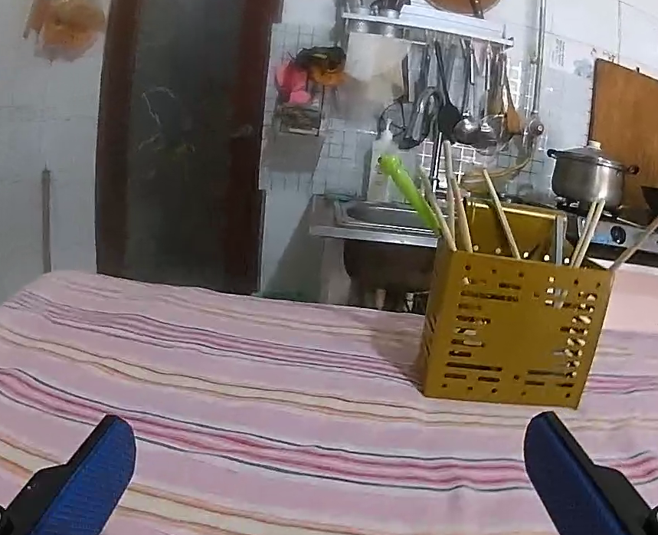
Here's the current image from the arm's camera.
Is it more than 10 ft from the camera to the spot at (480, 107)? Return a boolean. False
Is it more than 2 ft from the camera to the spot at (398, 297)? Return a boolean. True
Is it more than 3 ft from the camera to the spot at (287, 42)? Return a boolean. True
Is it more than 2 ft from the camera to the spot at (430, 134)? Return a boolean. True
